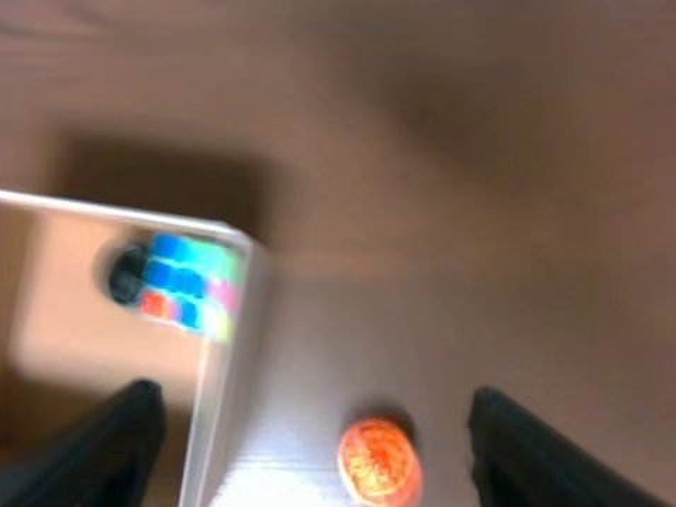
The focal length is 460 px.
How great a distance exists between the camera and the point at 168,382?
0.339 meters

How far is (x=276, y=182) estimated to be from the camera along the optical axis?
35.6cm

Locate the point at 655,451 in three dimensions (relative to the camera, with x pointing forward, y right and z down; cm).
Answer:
(33.8, 22.7, 14.2)

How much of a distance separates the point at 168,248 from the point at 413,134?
0.667ft

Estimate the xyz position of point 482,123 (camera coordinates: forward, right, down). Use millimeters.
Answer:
(362, 112, -102)

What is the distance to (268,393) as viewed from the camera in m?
0.340

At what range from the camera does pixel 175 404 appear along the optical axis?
0.338 meters

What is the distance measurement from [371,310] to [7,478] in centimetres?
29.6

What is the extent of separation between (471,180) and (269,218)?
15.8 centimetres

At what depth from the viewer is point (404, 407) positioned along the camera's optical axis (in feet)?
1.116

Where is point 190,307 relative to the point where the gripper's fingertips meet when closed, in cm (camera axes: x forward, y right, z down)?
(19.4, -8.9, 0.0)

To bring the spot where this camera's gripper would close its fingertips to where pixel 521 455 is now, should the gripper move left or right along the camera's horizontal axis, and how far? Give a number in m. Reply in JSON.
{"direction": "right", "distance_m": 0.035}

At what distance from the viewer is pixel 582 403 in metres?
0.341

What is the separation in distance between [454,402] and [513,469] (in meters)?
0.278

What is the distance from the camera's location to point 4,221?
0.331m

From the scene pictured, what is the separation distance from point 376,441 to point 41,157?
34.4 centimetres

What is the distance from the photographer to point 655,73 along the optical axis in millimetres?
366

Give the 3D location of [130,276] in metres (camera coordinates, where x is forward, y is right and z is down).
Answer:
(0.303, -0.141, 0.016)

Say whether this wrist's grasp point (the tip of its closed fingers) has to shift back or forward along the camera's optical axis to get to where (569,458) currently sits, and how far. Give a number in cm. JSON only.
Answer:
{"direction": "back", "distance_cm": 2.8}

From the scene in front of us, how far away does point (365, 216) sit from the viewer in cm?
35.4

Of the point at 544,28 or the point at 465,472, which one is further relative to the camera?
the point at 544,28

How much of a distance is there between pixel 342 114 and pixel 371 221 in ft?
0.290

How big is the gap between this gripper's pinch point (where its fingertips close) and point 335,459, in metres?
0.269
